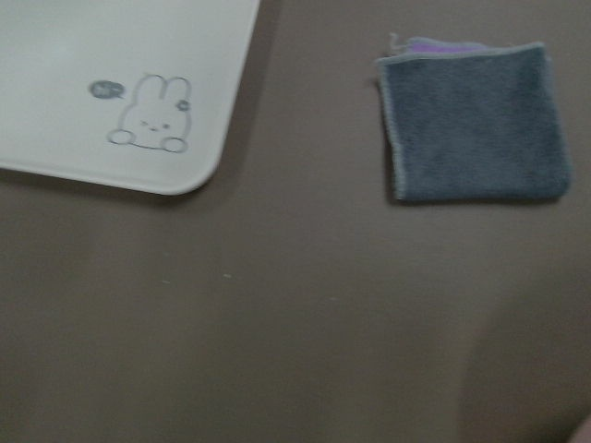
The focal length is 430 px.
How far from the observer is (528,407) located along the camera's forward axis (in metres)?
0.271

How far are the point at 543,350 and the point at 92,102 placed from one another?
1.213ft

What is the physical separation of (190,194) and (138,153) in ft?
0.171

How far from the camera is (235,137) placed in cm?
32.2

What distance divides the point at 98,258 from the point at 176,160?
0.089 m

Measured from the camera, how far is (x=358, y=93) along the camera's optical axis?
0.331 m

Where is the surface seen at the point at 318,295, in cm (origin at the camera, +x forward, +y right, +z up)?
(29.1, 1.5, -5.2)

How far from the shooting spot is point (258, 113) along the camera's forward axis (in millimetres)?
328

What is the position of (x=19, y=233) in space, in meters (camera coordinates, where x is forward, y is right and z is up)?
(0.306, -0.199, -0.009)

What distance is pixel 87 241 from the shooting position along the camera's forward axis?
0.303 metres

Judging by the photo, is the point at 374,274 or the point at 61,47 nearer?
the point at 374,274

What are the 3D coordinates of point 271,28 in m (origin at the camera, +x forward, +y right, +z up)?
(0.348, -0.021, 0.156)

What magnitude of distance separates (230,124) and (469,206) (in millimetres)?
186

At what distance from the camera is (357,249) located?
29.9 cm

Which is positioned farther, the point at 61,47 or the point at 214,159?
the point at 61,47

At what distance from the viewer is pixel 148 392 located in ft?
0.906

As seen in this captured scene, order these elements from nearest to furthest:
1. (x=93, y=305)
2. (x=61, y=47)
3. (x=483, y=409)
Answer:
(x=483, y=409) < (x=93, y=305) < (x=61, y=47)

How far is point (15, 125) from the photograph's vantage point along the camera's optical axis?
1.075 ft

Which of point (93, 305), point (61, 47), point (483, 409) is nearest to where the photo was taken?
point (483, 409)

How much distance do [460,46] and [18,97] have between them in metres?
0.349

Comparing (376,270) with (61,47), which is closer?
(376,270)

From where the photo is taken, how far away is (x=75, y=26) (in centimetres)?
35.2

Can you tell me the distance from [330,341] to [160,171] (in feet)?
0.565
